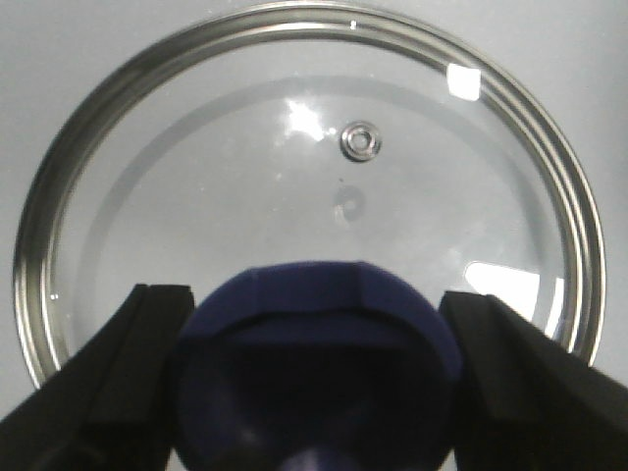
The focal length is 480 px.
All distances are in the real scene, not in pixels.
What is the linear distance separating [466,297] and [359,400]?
0.122 ft

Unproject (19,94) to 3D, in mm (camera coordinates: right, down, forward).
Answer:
(-95, -38, 156)

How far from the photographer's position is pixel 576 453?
0.071 m

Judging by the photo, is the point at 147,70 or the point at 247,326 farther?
the point at 147,70

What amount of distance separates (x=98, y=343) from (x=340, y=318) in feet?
0.143

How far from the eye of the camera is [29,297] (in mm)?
140

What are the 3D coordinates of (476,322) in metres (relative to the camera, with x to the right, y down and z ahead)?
(0.033, 0.022, 0.098)

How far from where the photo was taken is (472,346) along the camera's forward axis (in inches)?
3.61

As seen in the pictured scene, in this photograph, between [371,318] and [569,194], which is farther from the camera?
[569,194]

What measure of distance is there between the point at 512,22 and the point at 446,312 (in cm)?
9.5

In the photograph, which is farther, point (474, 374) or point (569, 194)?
point (569, 194)

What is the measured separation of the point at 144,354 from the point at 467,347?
0.194ft

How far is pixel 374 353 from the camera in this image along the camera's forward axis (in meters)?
0.081

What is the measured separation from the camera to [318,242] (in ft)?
0.526

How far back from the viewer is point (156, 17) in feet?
0.491

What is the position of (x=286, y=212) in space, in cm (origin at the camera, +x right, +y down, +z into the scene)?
(-1.0, 0.0, 15.9)

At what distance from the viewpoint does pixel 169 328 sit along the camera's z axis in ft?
0.305

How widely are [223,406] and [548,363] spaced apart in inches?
2.14

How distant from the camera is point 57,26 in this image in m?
0.152

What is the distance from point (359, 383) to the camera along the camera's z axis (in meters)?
0.082

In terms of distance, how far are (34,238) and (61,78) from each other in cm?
5.2
